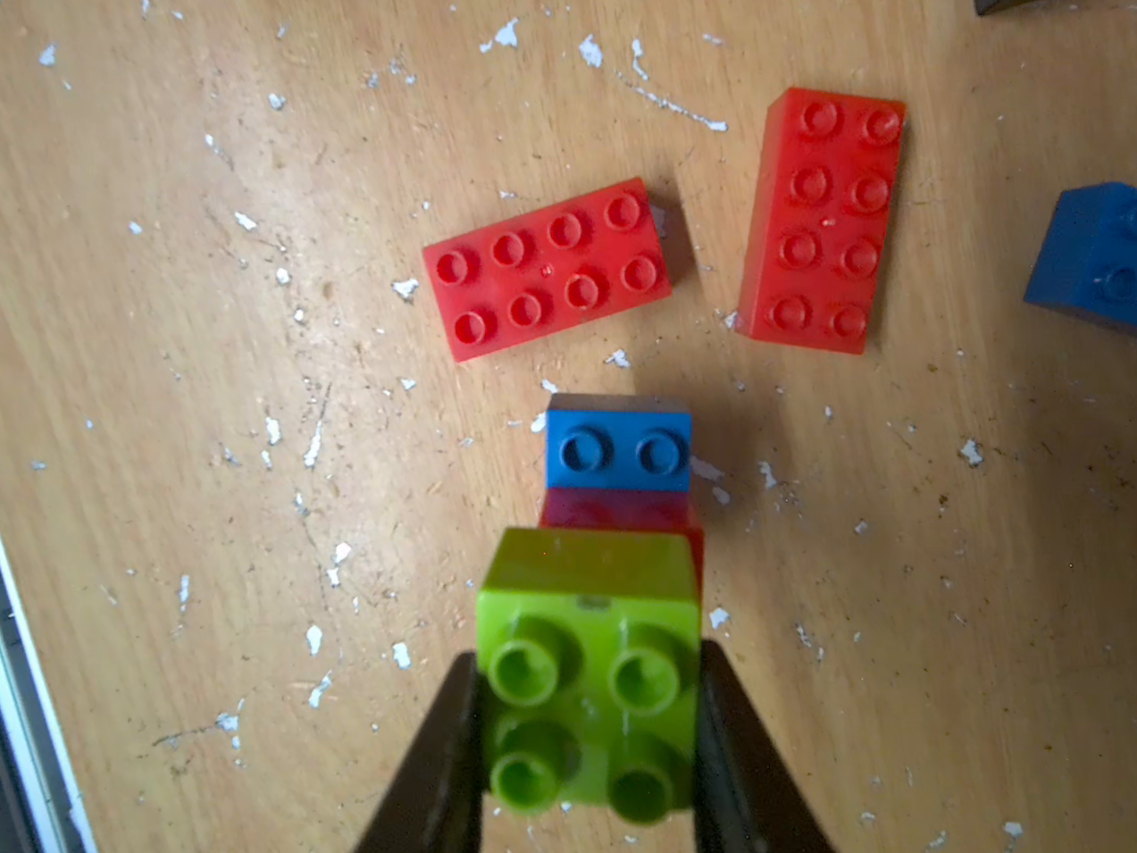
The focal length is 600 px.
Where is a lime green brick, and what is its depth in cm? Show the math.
Location: (588, 598)
Endpoints: (484, 671), (696, 679)
Apparent size = √((696 − 484)² + (679 − 671)²) = 212 px
True size ≈ 2.8 cm
Distance = focal length × true size / apparent size = 600 × 2.8 / 212 = 7.9 cm
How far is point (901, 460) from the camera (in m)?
0.183
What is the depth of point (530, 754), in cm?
7.7
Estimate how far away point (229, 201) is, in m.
0.186
